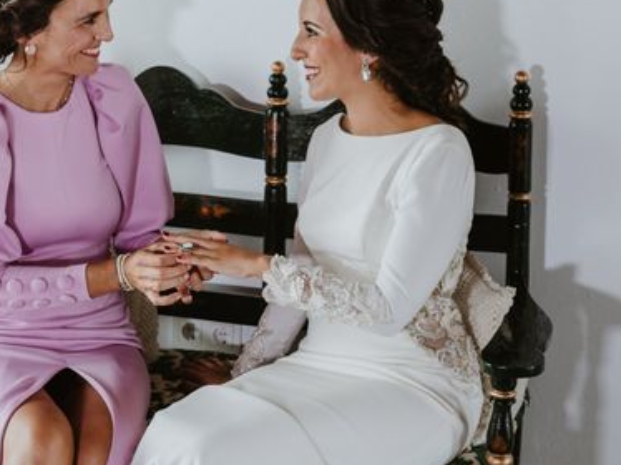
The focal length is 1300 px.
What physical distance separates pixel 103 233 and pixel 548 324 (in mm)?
936

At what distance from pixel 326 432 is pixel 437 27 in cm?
93

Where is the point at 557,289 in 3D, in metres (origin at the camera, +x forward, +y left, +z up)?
(2.87, -0.53, -0.12)

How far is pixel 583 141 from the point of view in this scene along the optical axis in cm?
277

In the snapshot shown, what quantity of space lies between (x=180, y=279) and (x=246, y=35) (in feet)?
2.14

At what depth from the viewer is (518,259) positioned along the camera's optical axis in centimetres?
274

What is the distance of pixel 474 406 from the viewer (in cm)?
253

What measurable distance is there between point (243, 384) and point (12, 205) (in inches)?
24.3

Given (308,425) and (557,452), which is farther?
(557,452)

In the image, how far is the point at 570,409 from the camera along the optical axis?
2.94 meters

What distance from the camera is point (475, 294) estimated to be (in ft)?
8.46

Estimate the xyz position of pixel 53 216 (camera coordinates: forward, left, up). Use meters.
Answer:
(2.65, 0.53, 0.03)

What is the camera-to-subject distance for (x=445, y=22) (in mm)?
2795

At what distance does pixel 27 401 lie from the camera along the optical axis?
2.41 metres

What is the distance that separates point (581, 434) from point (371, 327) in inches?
30.1

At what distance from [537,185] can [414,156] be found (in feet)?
1.46

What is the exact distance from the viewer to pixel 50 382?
2575 millimetres

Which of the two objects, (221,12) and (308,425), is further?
(221,12)

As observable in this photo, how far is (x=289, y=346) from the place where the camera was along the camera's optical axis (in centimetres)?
269

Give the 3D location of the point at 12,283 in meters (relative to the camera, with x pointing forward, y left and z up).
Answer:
(2.59, 0.60, -0.10)
